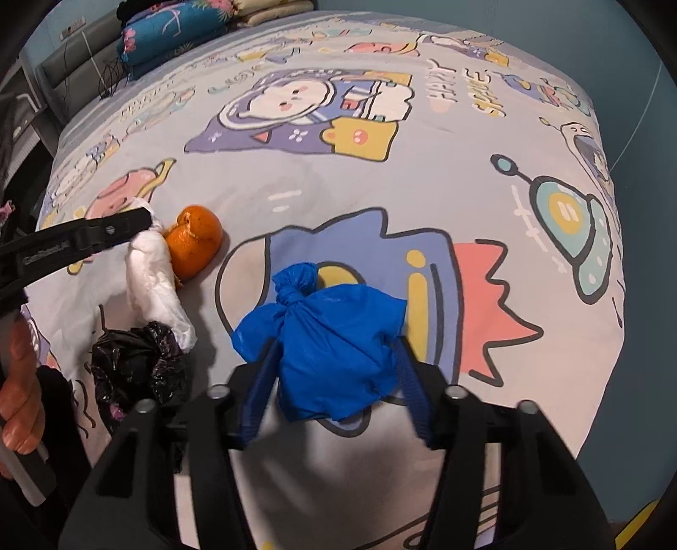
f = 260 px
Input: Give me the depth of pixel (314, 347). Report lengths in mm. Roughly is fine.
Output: It's roughly 103 mm from the lens.
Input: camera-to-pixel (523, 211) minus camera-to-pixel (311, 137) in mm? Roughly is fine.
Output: -59 mm.
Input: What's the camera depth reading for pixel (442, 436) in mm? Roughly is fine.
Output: Close to 59 mm.
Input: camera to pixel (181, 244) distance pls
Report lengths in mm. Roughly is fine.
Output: 147 mm or so.
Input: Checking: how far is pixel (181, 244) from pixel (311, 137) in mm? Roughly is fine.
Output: It's about 161 mm.
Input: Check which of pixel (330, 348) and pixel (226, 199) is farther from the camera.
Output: It would be pixel (226, 199).
